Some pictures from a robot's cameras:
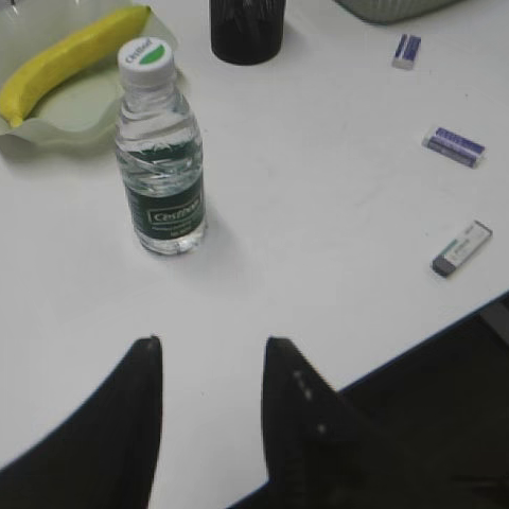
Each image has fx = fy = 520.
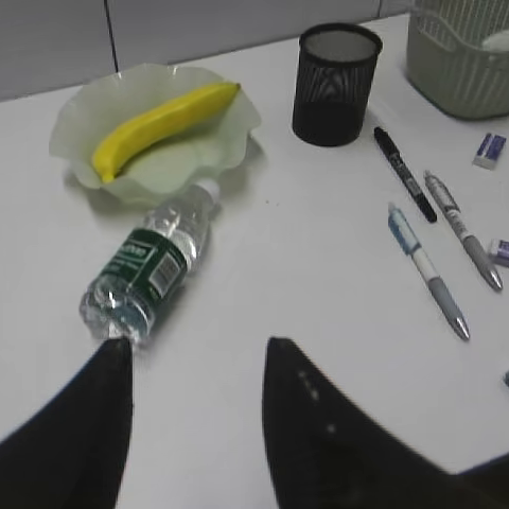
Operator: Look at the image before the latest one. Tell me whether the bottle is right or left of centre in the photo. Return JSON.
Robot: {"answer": "left"}
